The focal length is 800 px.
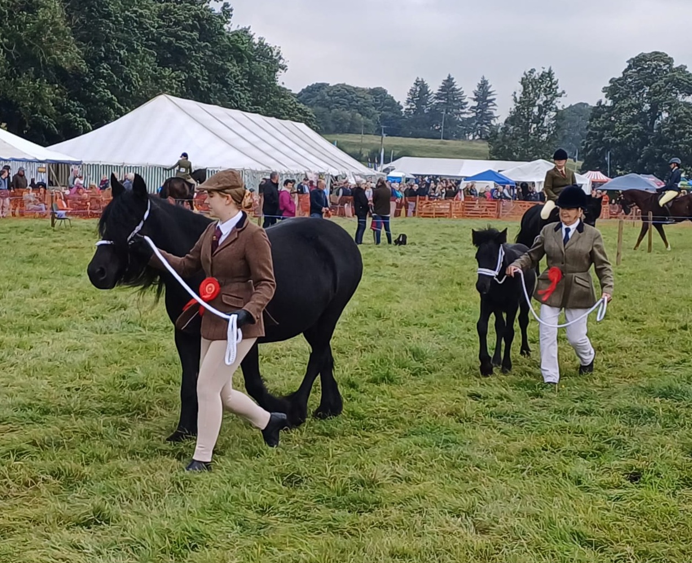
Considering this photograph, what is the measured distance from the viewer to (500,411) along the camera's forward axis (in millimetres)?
6422

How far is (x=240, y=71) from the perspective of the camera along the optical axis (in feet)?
200

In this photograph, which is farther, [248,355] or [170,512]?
[248,355]

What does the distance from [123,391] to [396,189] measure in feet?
106

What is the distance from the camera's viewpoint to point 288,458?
5223 millimetres

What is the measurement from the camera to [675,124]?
216 feet

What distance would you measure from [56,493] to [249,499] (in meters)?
1.16

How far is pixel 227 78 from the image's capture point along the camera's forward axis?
58.3 metres

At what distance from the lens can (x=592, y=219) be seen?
1203 centimetres

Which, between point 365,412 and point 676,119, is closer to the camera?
point 365,412

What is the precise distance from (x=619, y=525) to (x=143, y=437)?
323 centimetres

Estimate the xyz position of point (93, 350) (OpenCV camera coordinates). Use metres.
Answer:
(-2.60, 0.71, 8.27)

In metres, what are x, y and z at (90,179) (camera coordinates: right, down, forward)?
(-10.05, -4.02, 31.61)

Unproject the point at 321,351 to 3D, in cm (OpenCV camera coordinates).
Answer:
(-20, 55, 634)

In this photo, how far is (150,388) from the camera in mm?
6949

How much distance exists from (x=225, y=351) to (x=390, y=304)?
668 cm

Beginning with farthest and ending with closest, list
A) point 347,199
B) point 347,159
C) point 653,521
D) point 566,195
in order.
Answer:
point 347,159 > point 347,199 > point 566,195 > point 653,521

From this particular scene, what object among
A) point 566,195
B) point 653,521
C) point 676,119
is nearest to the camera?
point 653,521

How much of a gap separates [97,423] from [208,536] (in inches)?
86.1

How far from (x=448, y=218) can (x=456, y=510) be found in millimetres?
31015

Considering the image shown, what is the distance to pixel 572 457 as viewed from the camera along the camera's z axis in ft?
17.4

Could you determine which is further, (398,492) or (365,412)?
(365,412)

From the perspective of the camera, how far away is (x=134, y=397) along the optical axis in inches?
263
